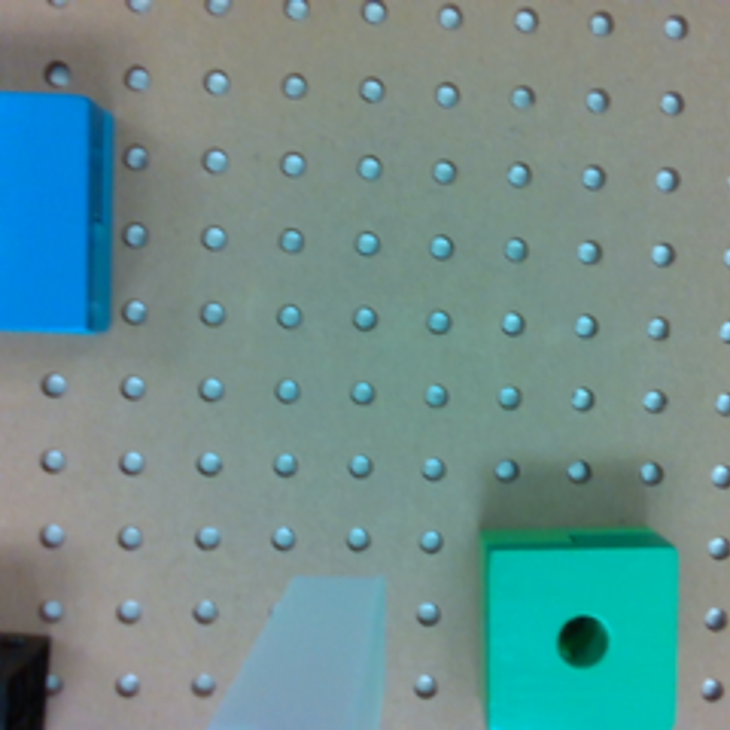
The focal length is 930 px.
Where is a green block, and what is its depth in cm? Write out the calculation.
Pixel: (579, 600)
Edges: (485, 629), (676, 629)
Apparent size = 676 - 485 = 191 px
True size ~ 6.1 cm
Depth = focal length * true size / apparent size = 930 * 6.1 / 191 = 29.7 cm
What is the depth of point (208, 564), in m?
0.319
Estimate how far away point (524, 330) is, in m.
0.320
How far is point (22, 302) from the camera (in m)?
0.280
